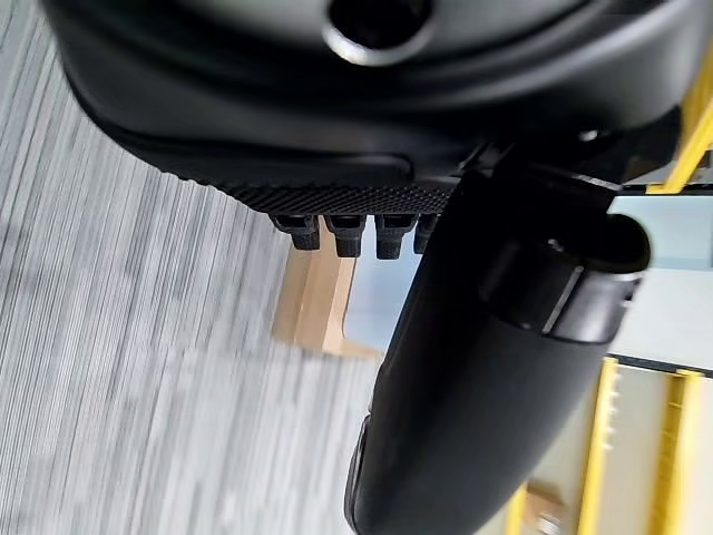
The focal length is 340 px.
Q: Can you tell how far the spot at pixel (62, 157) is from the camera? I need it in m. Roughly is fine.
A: Around 0.50 metres.
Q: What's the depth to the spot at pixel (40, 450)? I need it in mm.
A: Around 527 millimetres.
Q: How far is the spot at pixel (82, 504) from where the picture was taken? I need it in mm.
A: Around 594 millimetres.
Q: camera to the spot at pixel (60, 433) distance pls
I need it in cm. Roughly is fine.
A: Around 55 centimetres.
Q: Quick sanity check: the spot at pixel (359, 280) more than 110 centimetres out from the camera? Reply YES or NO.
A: NO.
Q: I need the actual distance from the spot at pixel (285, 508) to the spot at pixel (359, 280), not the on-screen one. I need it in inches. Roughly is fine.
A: Around 33 inches.
